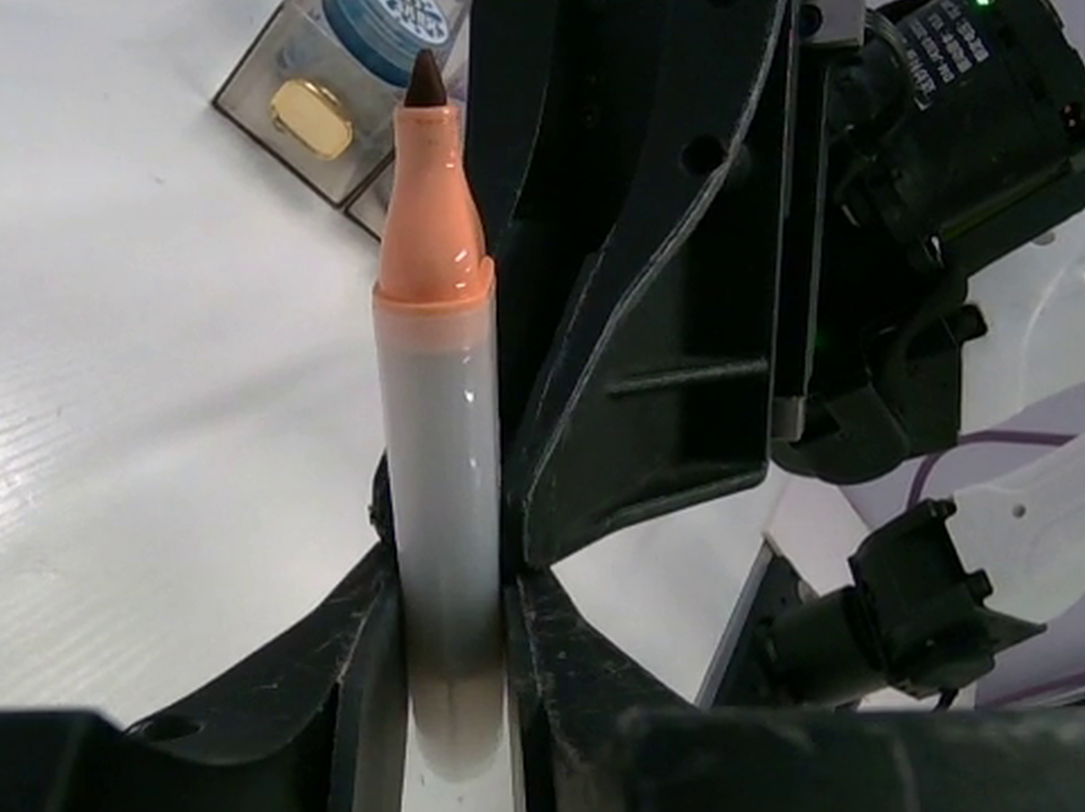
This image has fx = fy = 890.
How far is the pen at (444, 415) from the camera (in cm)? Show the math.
True size ≈ 1.4 cm
Edge pixels: (384, 417), (497, 414)
Size in the image = √((497 − 384)² + (417 − 414)²) = 113 px
Depth = focal length × true size ÷ size in the image = 890 × 1.4 ÷ 113 = 11.0 cm
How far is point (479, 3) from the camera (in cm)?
18.1
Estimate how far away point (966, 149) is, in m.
0.22
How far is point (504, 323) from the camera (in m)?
0.15
